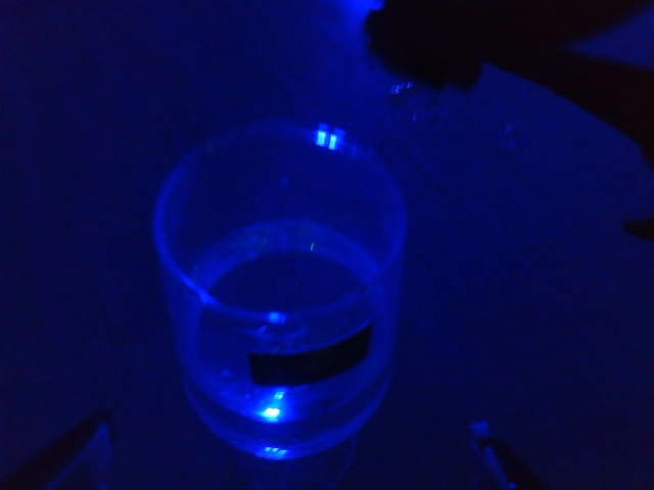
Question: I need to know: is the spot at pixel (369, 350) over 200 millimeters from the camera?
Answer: Nope

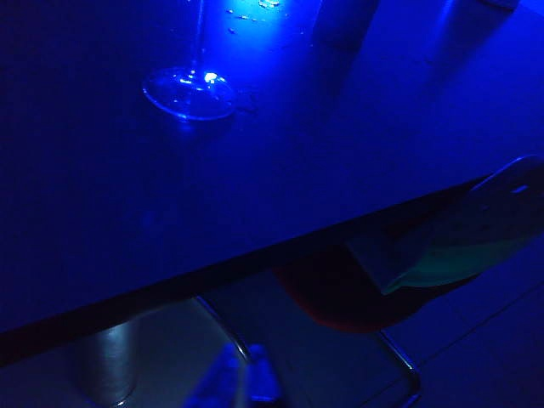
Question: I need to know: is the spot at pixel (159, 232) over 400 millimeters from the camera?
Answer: Nope

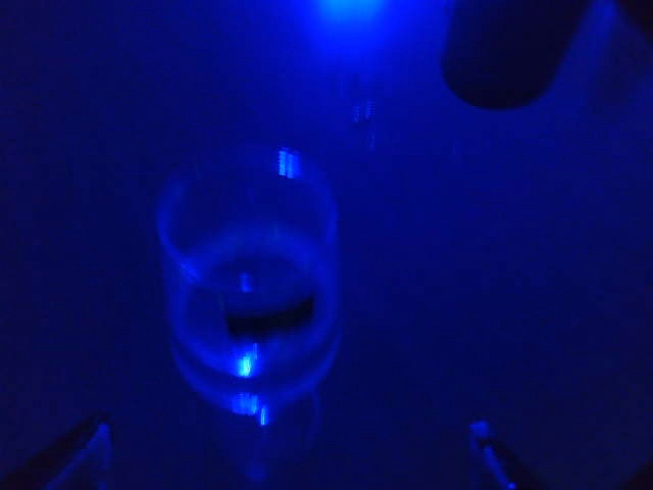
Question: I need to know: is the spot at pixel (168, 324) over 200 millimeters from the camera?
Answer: Yep

